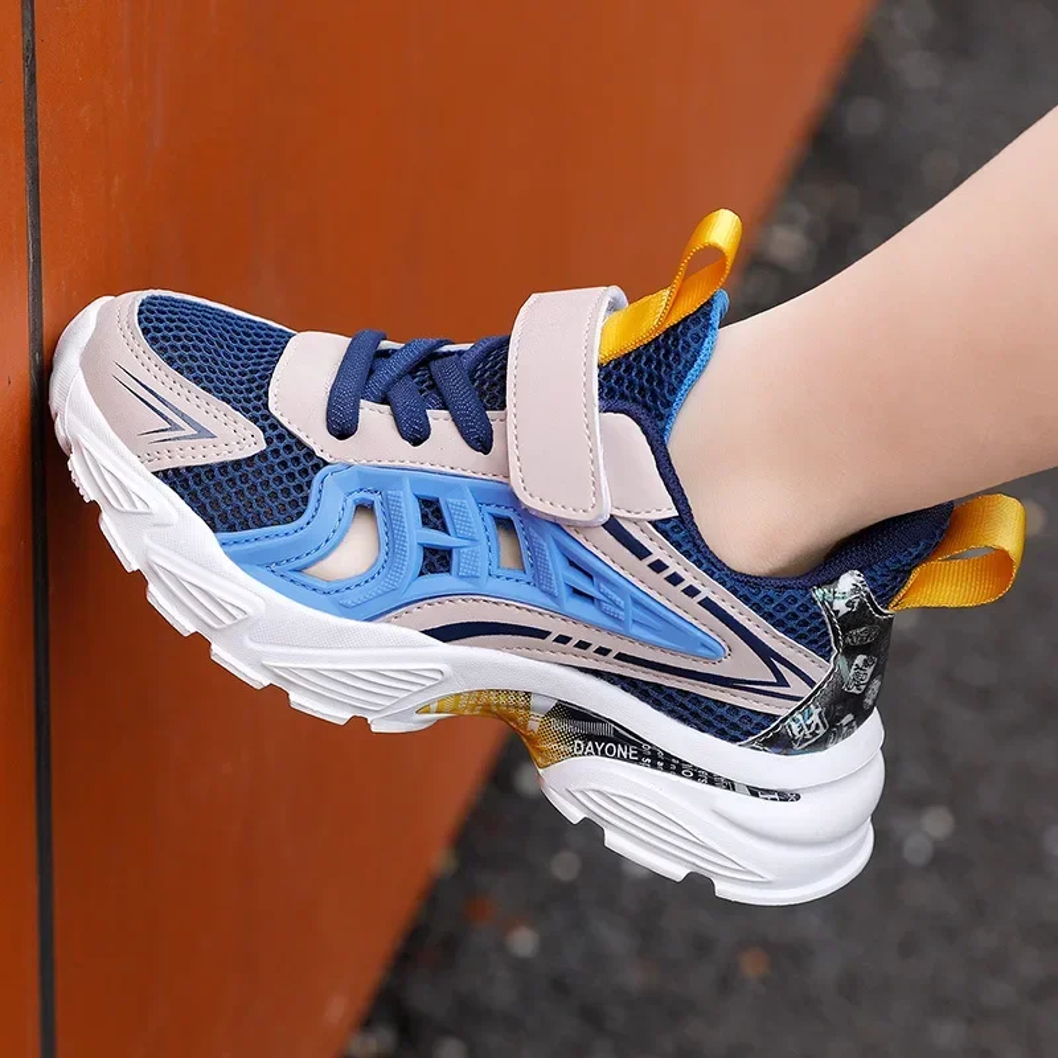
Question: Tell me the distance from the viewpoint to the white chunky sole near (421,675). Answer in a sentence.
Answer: The estimated depth of the white chunky sole near (421,675) from the camera is 55.2 centimeters.

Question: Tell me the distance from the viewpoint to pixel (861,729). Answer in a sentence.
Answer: The estimated depth of pixel (861,729) from the camera is 58.3 centimeters.

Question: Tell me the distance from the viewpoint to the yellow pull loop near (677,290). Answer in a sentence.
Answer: The estimated depth of the yellow pull loop near (677,290) from the camera is 53.4 centimeters.

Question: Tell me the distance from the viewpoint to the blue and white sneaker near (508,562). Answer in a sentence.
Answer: The estimated depth of the blue and white sneaker near (508,562) from the camera is 55.7 centimeters.

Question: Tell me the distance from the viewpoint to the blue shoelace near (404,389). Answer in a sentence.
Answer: The estimated depth of the blue shoelace near (404,389) from the camera is 55.4 centimeters.

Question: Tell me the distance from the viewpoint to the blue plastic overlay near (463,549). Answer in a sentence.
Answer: The estimated depth of the blue plastic overlay near (463,549) from the camera is 55.0 centimeters.

